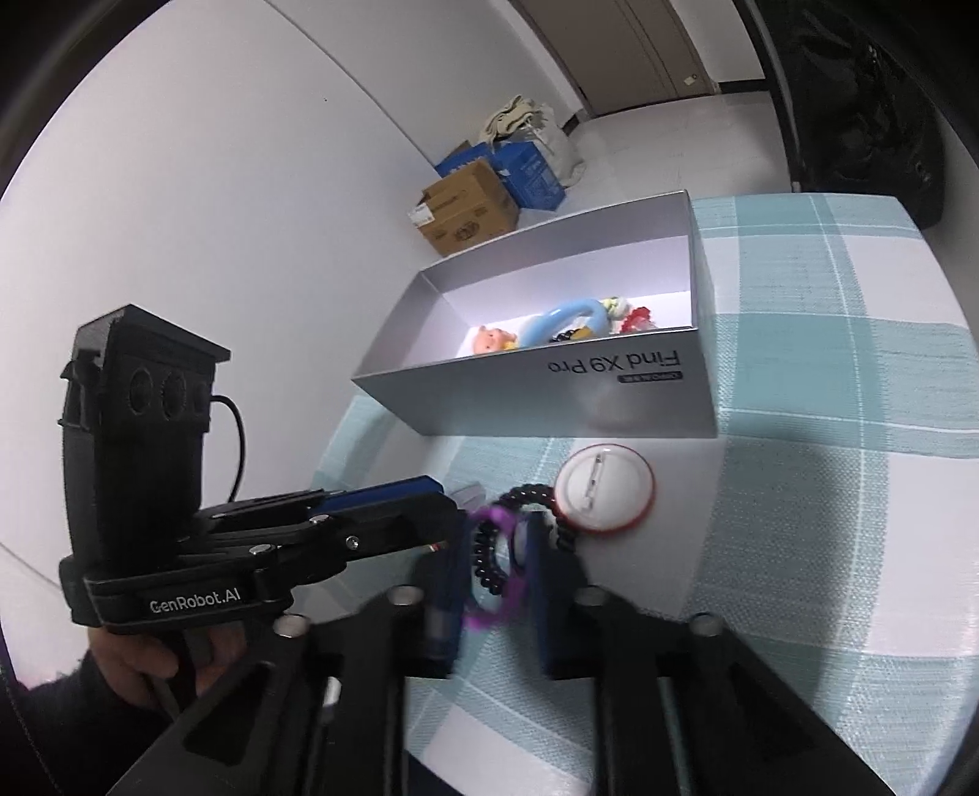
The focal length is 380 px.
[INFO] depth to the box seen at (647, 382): 5 in
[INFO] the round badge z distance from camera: 6 in
